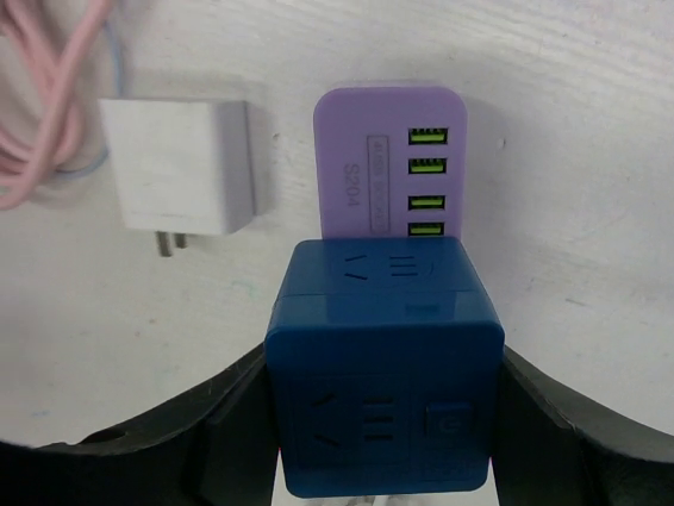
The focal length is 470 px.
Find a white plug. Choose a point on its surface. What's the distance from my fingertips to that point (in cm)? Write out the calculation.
Where the fingertips would meet: pixel (386, 349), depth ≈ 14.9 cm
White plug: pixel (179, 151), depth ≈ 19.1 cm
Ahead = object depth - fingertip depth = 19.1 - 14.9 = 4.2 cm
Right of the fingertips ≈ -8.5 cm
Down from the fingertips ≈ -7.6 cm
Total distance = √(ahead² + right² + down²) = √(4.2² + (-8.5)² + (-7.6)²) = 12.2 cm
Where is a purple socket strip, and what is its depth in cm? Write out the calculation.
Pixel: (389, 143)
Edge pixels: (390, 87), (390, 236)
Apparent size = 236 - 87 = 149 px
Real size ≈ 4.6 cm
Distance = focal length · real size / apparent size = 470 · 4.6 / 149 = 14.5 cm
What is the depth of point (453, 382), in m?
0.118
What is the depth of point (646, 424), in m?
0.242
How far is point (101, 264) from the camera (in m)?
0.258
